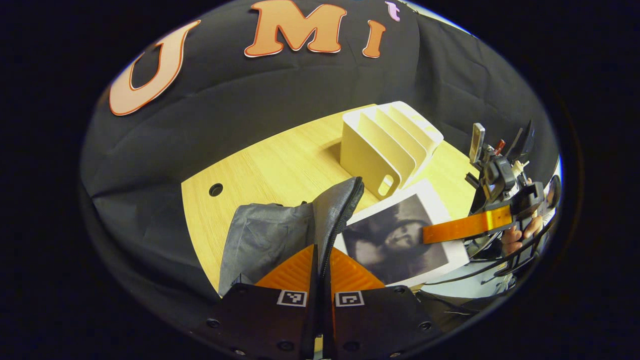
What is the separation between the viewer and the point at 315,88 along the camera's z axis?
57.2 centimetres

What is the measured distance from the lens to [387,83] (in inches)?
29.76

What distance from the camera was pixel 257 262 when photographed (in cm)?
28.9

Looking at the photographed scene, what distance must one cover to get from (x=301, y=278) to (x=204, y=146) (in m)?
0.593

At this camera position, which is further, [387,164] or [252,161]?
[252,161]

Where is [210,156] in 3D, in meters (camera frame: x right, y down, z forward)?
(-0.420, -0.107, 0.509)

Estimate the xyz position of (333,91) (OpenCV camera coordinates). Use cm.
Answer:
(6.2, -45.4, 62.5)

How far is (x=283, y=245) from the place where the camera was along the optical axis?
31.9 cm

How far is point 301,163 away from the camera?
544mm

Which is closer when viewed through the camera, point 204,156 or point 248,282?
point 248,282

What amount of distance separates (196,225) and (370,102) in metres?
1.069

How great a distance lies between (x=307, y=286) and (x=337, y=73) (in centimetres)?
74.9

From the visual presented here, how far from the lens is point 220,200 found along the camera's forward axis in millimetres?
436

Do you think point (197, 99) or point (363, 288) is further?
point (197, 99)

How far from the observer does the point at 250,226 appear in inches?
13.67

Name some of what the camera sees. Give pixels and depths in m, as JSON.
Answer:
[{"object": "grey schoolbag", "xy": [270, 235], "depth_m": 0.335}, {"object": "light wooden table", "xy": [279, 165], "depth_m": 0.538}, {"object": "cream bookshelf", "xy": [385, 144], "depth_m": 0.423}]

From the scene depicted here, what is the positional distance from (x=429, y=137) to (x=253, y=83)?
0.625m

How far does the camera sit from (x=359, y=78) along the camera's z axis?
0.612 meters
